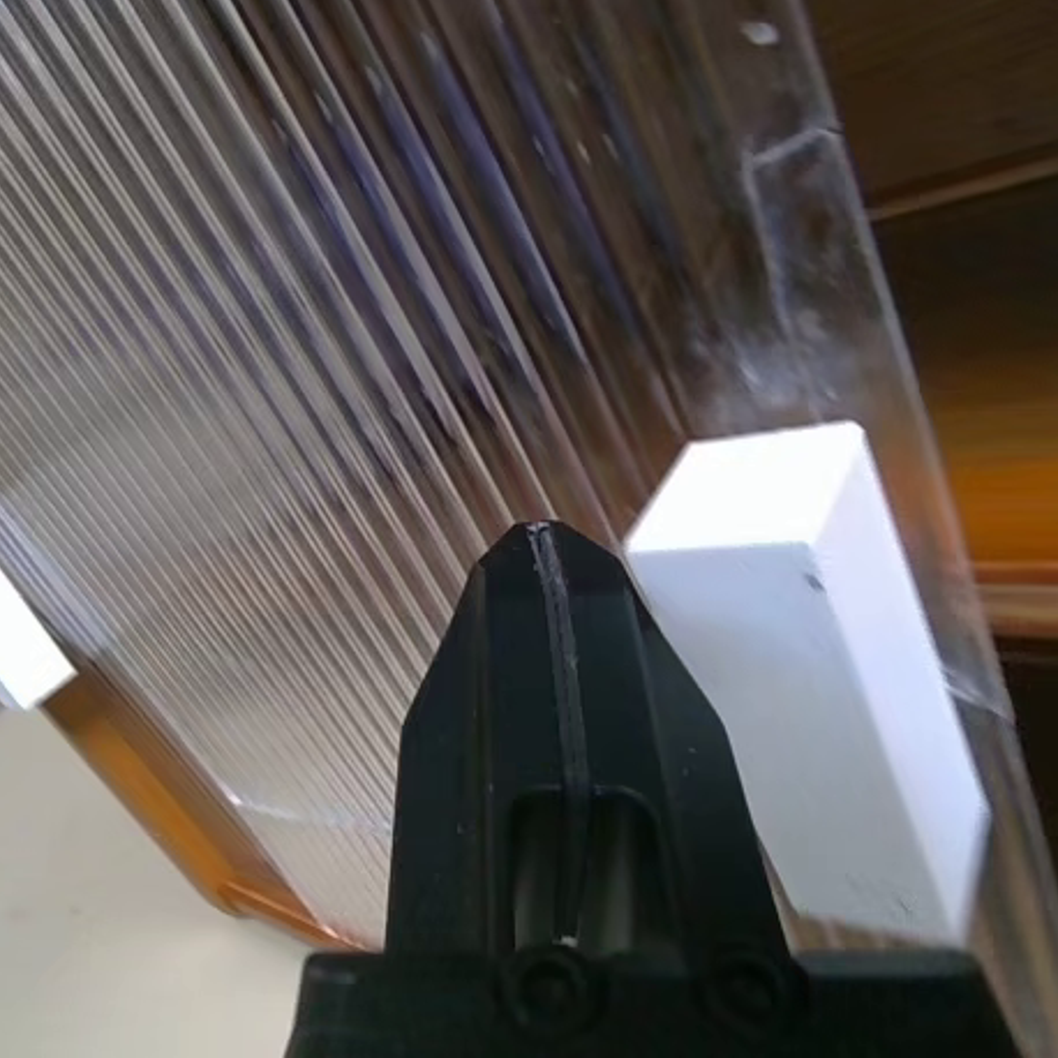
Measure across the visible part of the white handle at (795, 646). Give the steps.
Real size ≈ 5.9 cm
Edge pixels: (727, 441), (890, 932)
Apparent size = sqrt((890 - 727)^2 + (932 - 441)^2) = 517 px
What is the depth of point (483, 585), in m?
0.096
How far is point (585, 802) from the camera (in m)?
0.071
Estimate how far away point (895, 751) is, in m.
0.090
